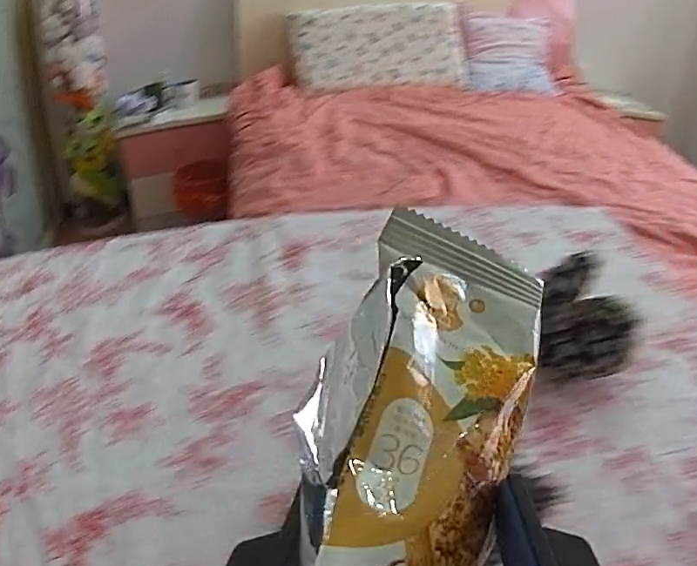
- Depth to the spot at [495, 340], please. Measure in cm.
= 13.0
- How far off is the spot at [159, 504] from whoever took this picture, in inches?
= 9.0
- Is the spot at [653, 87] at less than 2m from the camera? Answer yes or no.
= No.
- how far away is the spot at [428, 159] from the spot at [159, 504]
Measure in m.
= 1.220
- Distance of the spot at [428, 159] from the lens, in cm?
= 133.8
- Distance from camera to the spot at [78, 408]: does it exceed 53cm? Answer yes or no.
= No.
